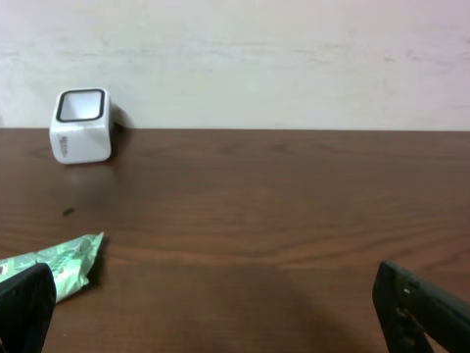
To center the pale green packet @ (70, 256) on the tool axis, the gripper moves 0.13 metres left and 0.12 metres down.
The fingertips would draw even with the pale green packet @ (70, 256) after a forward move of 0.16 metres.
